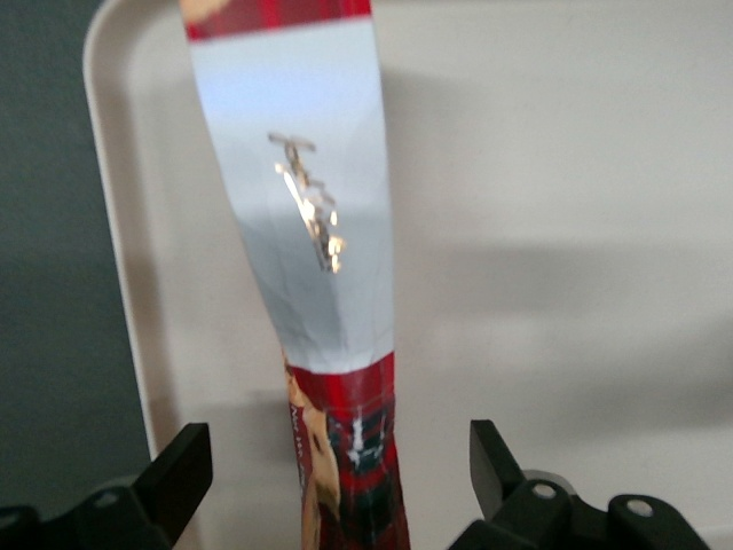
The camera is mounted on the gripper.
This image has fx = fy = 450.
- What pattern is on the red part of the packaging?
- It has a plaid, tartan-like pattern.
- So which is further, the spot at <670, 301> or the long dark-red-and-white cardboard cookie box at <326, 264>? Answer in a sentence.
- The spot at <670, 301> is the farther one.
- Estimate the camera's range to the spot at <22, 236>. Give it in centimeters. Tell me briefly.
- Estimated at 17.6 cm.
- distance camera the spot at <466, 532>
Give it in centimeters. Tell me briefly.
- Roughly 8.3 cm from the viewpoint.
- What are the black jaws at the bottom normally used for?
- They are used for gripping and picking up objects.
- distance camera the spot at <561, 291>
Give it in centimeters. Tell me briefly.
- About 19.7 cm.
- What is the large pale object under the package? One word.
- Tray
